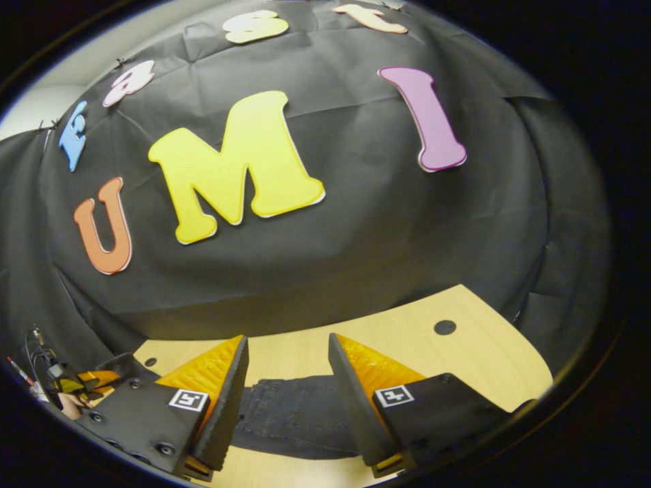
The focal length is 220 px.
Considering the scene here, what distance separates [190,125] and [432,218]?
1.979 ft

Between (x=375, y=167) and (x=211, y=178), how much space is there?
1.107 ft

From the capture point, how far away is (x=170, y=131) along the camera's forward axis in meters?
0.354

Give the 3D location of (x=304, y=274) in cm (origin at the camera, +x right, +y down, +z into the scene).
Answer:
(-4.5, 7.5, 46.3)

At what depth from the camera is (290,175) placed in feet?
1.321

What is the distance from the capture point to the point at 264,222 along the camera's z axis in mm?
423

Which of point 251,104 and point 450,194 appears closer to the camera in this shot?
point 251,104

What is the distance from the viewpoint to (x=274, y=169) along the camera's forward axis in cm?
39.8

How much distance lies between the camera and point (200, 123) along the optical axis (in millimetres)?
359

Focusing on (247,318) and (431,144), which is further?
(247,318)

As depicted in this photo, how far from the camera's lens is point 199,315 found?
1.564 ft

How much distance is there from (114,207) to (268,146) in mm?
469

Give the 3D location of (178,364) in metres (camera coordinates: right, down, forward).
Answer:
(-0.395, 0.391, 0.419)

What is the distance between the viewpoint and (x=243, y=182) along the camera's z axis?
0.400m

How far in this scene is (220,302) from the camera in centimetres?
46.6

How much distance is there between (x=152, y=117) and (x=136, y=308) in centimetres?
63.8

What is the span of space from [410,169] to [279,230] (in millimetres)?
313

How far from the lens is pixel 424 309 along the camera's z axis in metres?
0.487

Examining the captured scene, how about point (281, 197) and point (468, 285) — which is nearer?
point (281, 197)

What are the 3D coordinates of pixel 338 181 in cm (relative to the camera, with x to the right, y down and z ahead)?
(2.8, -13.8, 41.0)

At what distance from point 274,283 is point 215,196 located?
251 millimetres
